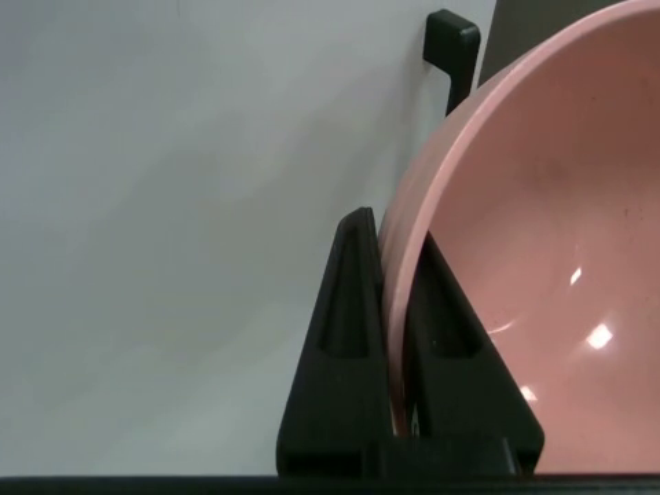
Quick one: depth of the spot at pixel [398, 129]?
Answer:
Approximately 260 mm.
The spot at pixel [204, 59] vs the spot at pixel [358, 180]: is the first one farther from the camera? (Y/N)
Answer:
N.
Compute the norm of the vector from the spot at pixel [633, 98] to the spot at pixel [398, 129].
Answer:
Approximately 138 mm.
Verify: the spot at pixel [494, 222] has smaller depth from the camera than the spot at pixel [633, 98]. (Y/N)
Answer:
N.
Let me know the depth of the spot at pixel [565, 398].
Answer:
Approximately 164 mm.
